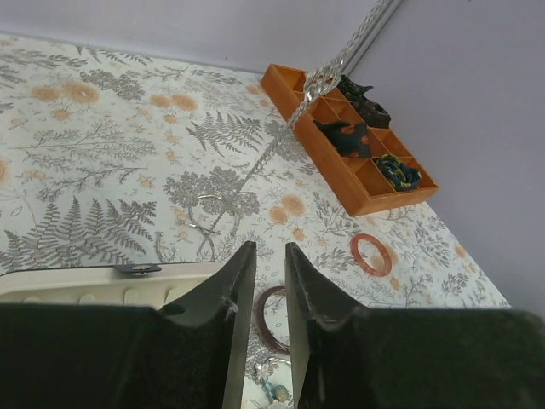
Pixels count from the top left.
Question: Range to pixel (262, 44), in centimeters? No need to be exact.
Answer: 71 centimeters

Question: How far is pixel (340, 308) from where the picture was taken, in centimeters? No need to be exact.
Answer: 8 centimeters

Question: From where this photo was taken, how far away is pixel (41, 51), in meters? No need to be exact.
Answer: 0.44 meters

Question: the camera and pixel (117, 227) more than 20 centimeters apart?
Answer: Yes

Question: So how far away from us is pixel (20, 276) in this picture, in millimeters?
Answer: 176 millimeters

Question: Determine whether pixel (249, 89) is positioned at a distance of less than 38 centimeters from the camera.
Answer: No

